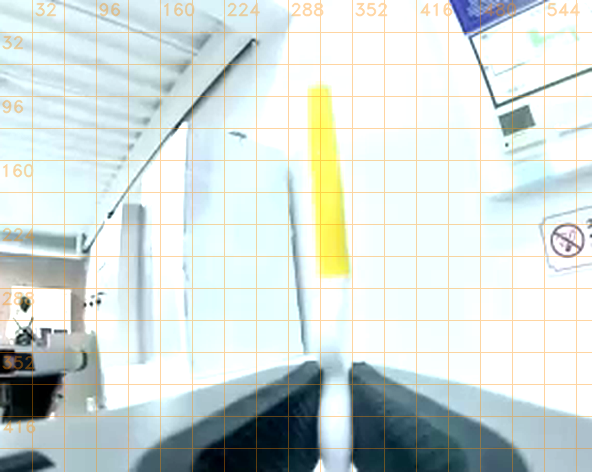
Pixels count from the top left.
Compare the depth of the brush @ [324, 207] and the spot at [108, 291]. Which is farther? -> spot at [108, 291]
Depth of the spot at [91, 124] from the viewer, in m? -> 2.227
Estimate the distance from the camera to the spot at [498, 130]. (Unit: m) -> 0.529
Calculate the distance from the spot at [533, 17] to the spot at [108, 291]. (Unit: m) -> 1.555
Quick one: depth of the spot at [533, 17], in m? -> 0.456
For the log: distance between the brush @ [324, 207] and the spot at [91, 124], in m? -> 2.825
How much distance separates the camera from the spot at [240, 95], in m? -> 1.434
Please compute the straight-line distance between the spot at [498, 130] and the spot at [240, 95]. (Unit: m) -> 1.232
